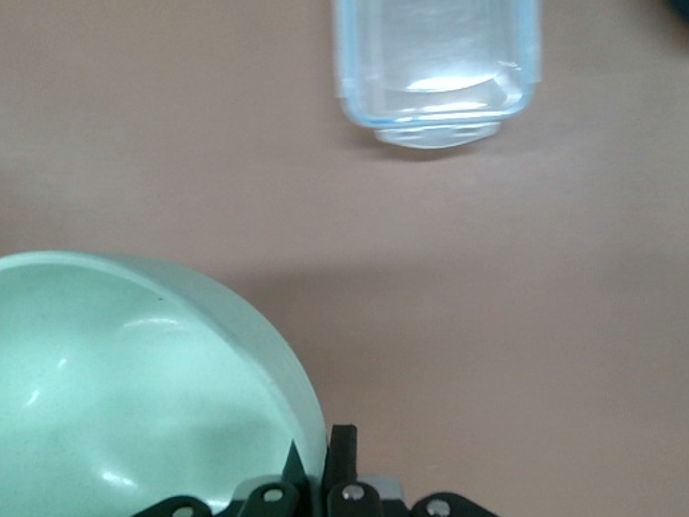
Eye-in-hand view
> If you measured straight from the spot at x=354, y=88 to the green bowl at x=77, y=398 with a ruler, what would you get?
29.3 cm or so.
> depth from camera for the spot at x=154, y=116
46.0 cm.
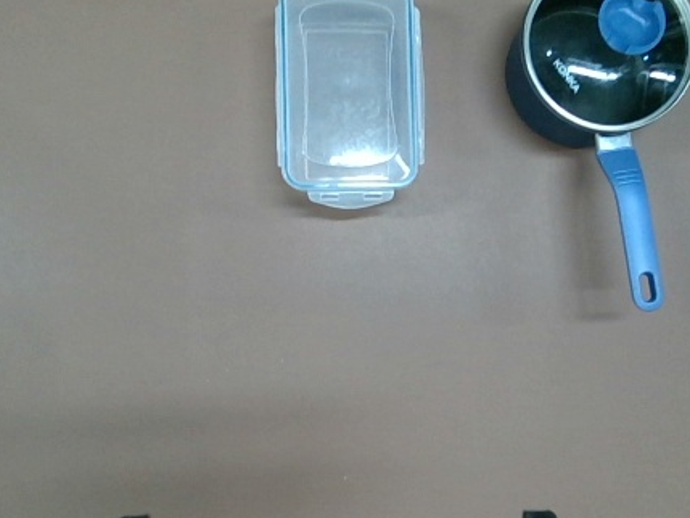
> If you measured straight from the blue handle at x=632, y=20 to the spot at x=375, y=209 with a ruler, what would you get?
30.9 cm or so.
> depth from camera for the blue handle at x=632, y=20
59.4 cm.
